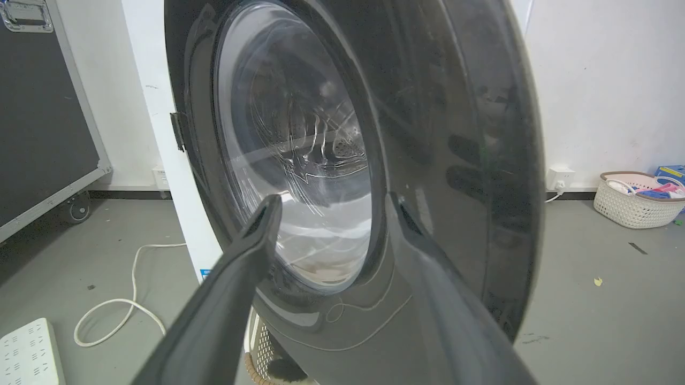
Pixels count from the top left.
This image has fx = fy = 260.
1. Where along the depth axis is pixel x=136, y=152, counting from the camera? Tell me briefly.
About 1024 mm from the camera.
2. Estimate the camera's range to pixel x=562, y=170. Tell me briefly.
Approximately 1063 mm.
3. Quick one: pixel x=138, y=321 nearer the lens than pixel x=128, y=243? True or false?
True
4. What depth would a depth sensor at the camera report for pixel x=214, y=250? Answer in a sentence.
It's about 553 mm away.
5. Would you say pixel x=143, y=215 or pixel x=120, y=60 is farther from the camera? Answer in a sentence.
Pixel x=143, y=215 is more distant.
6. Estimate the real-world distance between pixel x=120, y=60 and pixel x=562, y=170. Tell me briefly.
approx 1741 mm
